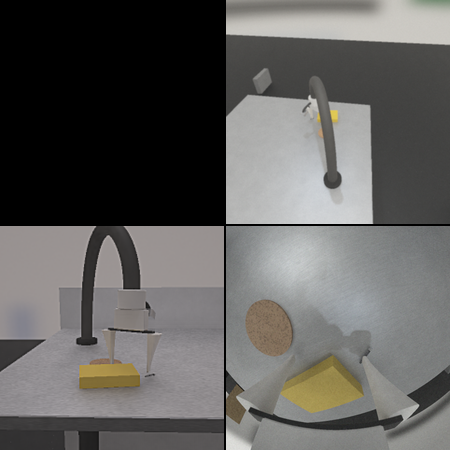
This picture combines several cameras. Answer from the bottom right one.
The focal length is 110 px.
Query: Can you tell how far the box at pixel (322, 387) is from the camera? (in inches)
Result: approx. 6.2 in
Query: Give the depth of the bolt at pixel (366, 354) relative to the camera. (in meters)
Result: approx. 0.160 m
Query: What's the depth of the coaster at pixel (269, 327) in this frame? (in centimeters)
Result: approx. 13.8 cm
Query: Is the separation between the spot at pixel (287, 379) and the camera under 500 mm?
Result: yes
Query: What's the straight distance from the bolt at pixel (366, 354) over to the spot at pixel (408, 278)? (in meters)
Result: approx. 0.135 m
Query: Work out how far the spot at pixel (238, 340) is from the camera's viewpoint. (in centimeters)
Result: approx. 15.0 cm
